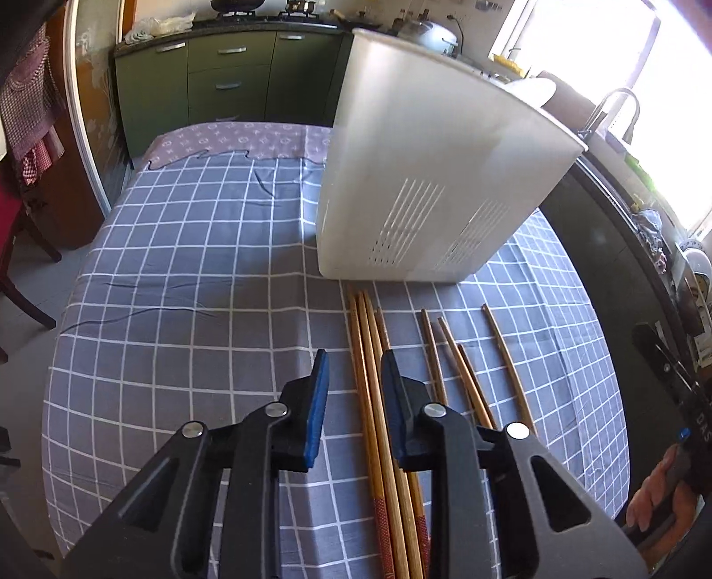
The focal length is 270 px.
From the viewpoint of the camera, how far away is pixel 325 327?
0.18 metres

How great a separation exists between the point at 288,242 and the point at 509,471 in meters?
0.20

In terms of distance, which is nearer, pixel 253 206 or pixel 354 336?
pixel 354 336

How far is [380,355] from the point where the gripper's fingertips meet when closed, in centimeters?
4.7

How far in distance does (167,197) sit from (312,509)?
27.7 cm

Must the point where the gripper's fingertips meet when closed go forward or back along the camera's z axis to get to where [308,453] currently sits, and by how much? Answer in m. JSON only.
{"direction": "back", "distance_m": 0.067}

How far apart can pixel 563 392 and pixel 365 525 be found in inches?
8.60

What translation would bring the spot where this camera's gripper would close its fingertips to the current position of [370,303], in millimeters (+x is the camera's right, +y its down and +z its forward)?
(12, -26, 64)

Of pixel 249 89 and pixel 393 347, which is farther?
pixel 249 89

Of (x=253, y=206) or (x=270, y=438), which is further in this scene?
(x=253, y=206)

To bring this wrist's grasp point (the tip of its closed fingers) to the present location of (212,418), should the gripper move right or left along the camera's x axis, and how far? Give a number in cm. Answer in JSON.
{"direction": "left", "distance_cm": 8.1}

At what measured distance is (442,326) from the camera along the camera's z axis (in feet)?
0.66

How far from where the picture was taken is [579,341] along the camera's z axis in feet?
0.80

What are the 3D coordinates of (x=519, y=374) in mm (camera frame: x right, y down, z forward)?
(143, 71, 197)

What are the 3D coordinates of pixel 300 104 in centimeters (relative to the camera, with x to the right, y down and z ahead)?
(-33.9, -119.4, 142.8)

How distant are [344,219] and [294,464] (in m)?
0.12

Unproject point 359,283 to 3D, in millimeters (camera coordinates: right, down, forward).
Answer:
(4, -6, 205)

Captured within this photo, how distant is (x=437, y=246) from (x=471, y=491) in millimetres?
155

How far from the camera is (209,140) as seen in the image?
0.878 feet

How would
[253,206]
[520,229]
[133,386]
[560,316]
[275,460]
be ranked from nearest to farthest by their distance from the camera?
1. [275,460]
2. [133,386]
3. [253,206]
4. [560,316]
5. [520,229]

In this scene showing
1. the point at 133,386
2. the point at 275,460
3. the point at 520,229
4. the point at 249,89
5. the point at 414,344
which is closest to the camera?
the point at 275,460

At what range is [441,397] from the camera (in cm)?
16.9

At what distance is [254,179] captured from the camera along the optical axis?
24.3cm

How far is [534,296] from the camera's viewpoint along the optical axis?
0.25 metres

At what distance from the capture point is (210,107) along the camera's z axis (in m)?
1.14

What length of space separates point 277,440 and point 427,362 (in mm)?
138

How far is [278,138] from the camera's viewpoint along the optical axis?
29.4 cm
